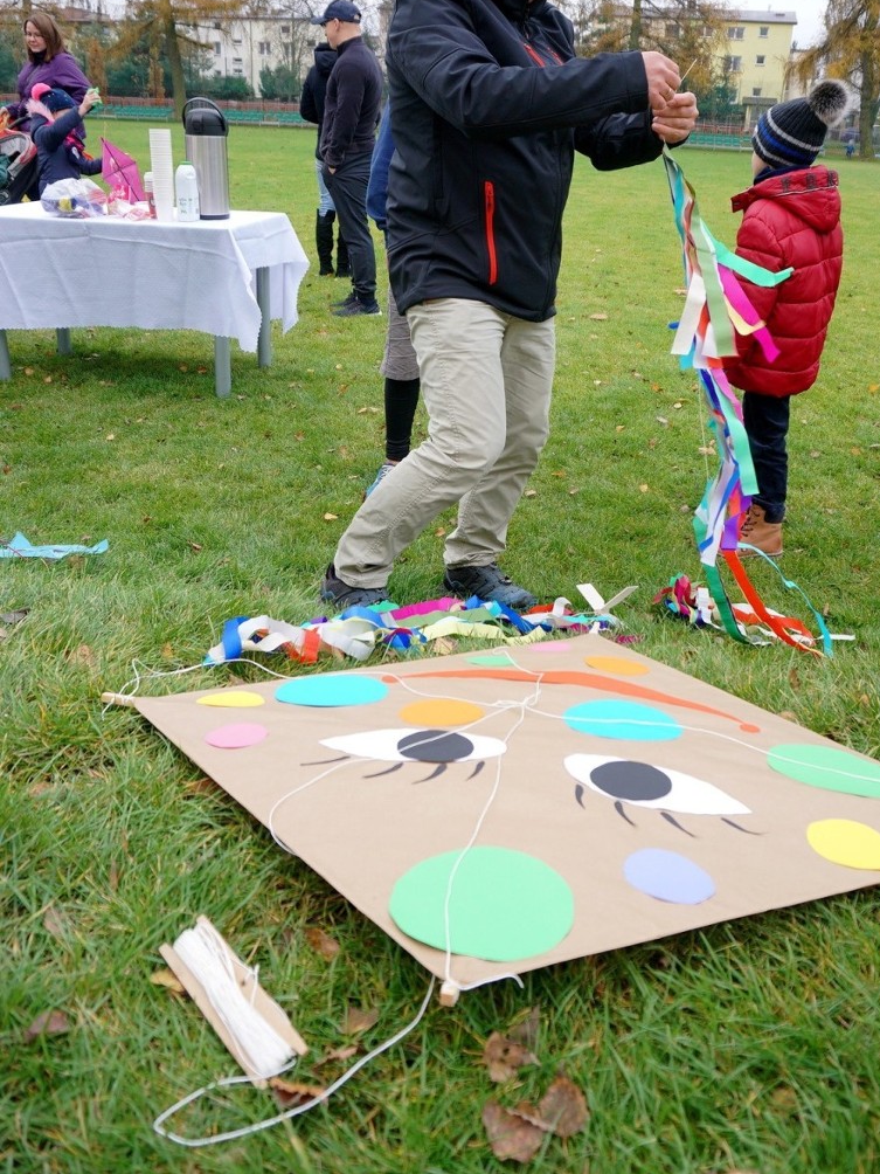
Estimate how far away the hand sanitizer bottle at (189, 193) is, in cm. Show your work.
Edges: (185, 164), (188, 222)
Real size: about 30.3 cm
Size in pixels = sqrt((188 - 185)^2 + (222 - 164)^2) = 58 px
Focal length: about 1070 px
Depth = focal length * real size / size in pixels = 1070 * 30.3 / 58 = 559.0 cm
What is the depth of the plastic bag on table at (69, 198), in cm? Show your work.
Edges: (39, 198), (107, 198)
Real size: about 36.0 cm
Size in pixels = 107 - 39 = 68 px
Depth = focal length * real size / size in pixels = 1070 * 36.0 / 68 = 566.5 cm
